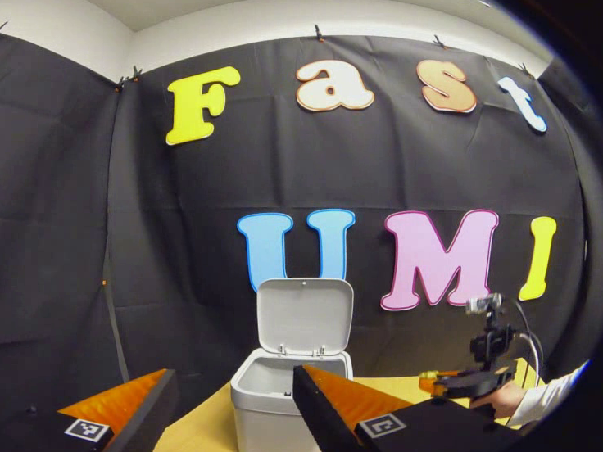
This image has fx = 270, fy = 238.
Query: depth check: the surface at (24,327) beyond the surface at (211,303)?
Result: no
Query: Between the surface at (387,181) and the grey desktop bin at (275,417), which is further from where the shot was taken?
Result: Between the grey desktop bin at (275,417) and the surface at (387,181), the more distant from the lens is the surface at (387,181).
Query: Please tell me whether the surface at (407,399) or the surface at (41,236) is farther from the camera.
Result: Of the surface at (407,399) and the surface at (41,236), the one farther from the camera is the surface at (407,399).
